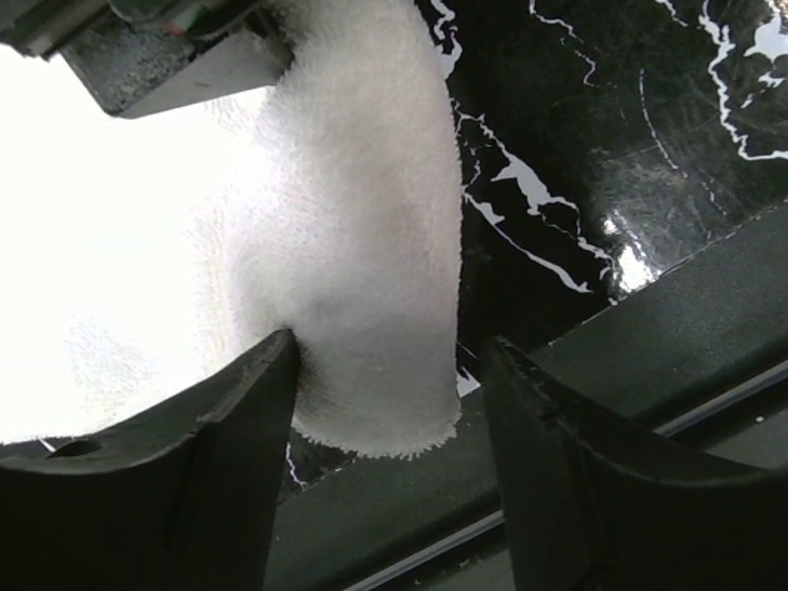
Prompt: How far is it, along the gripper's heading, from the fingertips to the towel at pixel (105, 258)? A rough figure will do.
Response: 3 centimetres

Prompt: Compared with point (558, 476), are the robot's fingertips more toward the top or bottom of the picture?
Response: Top

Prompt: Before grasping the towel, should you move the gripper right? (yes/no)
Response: No

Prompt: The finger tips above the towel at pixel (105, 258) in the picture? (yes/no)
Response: No

